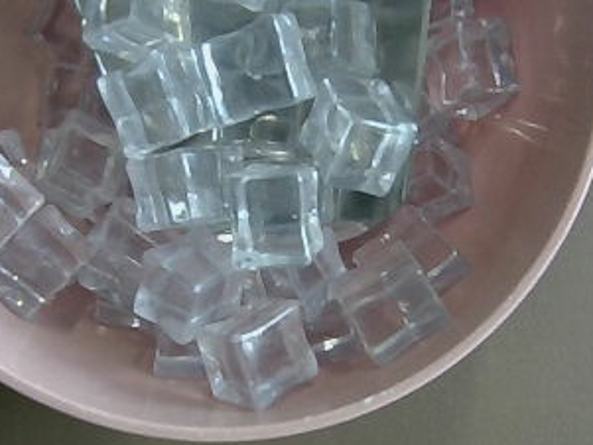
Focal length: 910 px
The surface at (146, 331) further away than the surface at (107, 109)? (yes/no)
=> yes
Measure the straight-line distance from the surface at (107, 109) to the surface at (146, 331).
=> 0.074 metres
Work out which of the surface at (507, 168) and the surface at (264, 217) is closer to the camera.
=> the surface at (264, 217)
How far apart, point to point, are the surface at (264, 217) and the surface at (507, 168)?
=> 0.082 metres
